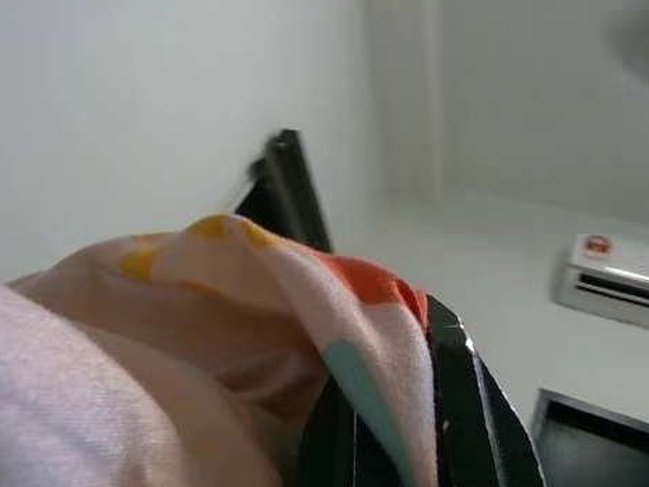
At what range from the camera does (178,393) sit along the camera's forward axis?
82mm

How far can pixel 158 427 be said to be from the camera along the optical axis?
7.4 centimetres

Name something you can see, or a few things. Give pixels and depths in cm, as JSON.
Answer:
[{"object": "fabric", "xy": [256, 340], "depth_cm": 9.5}]

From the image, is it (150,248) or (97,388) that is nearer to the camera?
(97,388)

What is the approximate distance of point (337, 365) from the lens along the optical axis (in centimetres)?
7.1

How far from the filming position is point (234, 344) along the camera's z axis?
97 millimetres

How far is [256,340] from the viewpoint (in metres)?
0.095

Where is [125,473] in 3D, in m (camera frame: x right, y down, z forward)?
(-0.024, 0.027, 0.068)

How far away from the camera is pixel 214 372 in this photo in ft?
0.314

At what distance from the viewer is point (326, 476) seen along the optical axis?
6.4cm

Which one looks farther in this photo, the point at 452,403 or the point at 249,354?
the point at 249,354

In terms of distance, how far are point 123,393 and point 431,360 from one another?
4.0 centimetres

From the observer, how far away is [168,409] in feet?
0.261

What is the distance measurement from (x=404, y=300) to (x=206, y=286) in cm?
3.6

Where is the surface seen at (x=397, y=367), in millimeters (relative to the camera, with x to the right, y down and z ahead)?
(9, 15, 69)

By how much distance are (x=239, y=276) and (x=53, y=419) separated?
0.121 feet

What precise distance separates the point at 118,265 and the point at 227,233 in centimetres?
3.1
